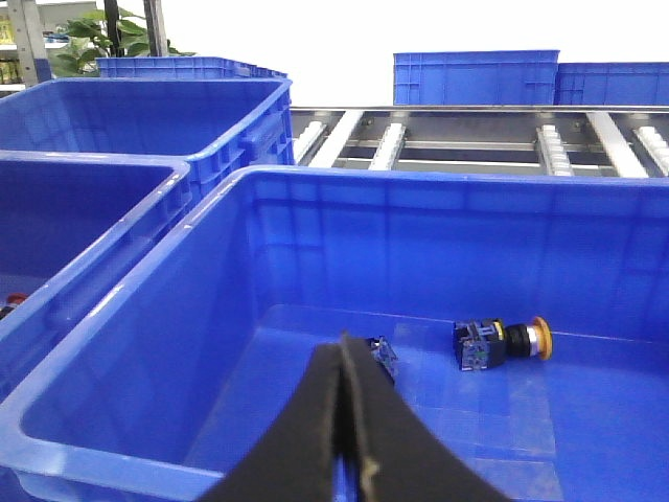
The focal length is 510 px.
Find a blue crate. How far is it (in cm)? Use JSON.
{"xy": [500, 77], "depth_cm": 114.6}
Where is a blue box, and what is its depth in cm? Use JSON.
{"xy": [583, 83], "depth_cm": 127.5}
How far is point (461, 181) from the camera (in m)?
0.421
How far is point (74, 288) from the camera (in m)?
0.349
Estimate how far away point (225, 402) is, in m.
0.433
